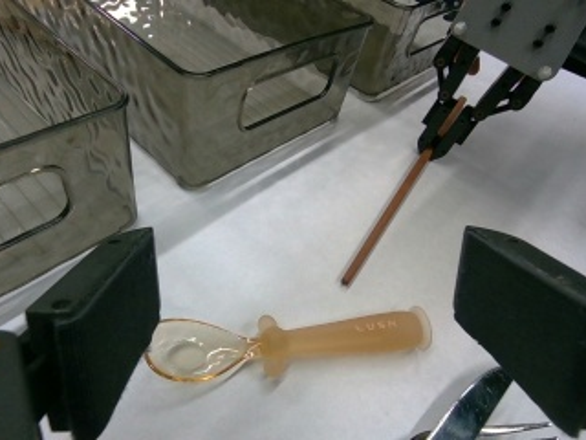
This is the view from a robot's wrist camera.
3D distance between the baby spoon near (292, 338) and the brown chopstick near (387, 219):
11.0 cm
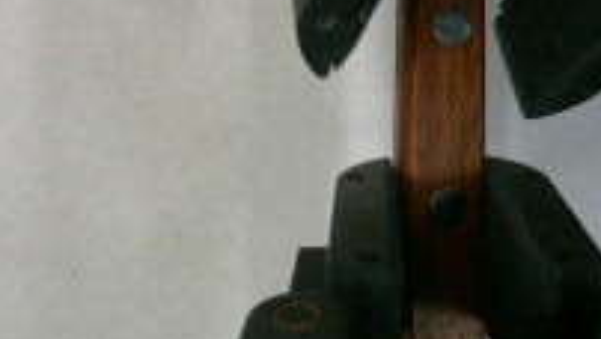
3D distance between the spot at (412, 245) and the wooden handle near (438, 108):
1.9 cm
